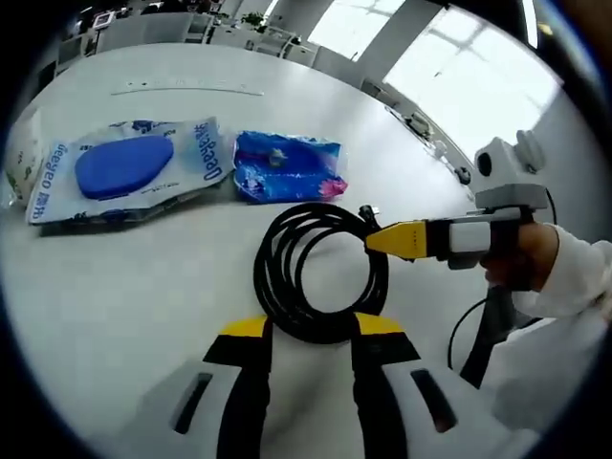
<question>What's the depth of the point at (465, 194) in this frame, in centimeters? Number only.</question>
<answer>86.5</answer>
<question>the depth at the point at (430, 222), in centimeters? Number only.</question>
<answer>12.5</answer>
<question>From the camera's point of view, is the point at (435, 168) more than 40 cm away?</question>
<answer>yes</answer>
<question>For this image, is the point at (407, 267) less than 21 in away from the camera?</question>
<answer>yes</answer>
